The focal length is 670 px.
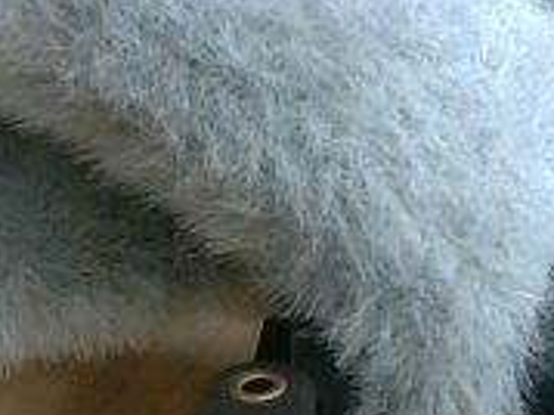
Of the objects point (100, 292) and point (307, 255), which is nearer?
point (307, 255)

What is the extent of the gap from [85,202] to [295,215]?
0.05 metres

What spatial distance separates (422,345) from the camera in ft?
0.26

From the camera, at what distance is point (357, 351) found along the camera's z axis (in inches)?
3.15

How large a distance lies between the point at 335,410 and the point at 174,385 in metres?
0.09

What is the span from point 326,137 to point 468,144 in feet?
0.06

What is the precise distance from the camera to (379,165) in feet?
0.26

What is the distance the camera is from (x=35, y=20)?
0.08 metres

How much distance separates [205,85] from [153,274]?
0.05m

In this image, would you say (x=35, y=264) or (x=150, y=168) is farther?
(x=35, y=264)

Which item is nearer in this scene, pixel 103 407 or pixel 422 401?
pixel 422 401

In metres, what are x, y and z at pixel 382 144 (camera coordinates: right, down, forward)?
(0.013, -0.007, 0.079)

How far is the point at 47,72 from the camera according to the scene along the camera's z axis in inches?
3.02

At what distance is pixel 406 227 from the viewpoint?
0.256 ft

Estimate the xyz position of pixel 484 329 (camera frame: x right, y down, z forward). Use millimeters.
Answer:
(25, 15, 78)

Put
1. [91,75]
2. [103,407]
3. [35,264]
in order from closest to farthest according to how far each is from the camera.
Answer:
[91,75], [35,264], [103,407]

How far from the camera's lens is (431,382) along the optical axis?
0.08 metres

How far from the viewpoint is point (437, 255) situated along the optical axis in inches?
3.09

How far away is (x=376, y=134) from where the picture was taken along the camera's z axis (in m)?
0.08

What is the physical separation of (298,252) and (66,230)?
0.171ft

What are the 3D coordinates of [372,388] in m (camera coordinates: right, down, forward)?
(0.012, 0.022, 0.080)

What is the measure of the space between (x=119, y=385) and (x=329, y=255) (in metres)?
0.10

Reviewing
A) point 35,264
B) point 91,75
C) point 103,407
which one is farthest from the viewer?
point 103,407
